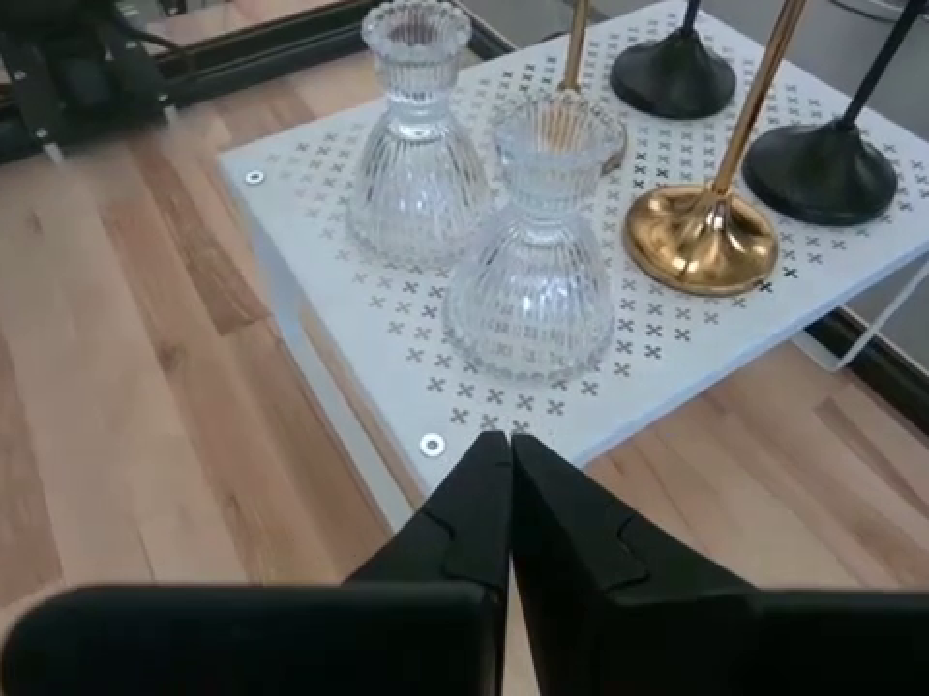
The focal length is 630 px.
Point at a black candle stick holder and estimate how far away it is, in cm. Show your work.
Pixel: (674, 80)
Opposite edges: (654, 42), (709, 115)
Span in the image = sqrt((709 - 654)**2 + (115 - 42)**2) = 91 px
True span ~ 5.1 cm
Depth = focal length * true span / span in the image = 630 * 5.1 / 91 = 35.3 cm
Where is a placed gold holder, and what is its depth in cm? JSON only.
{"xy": [701, 234], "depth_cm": 26.4}
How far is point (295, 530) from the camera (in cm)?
36.5
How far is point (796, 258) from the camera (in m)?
0.278
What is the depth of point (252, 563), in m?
0.354
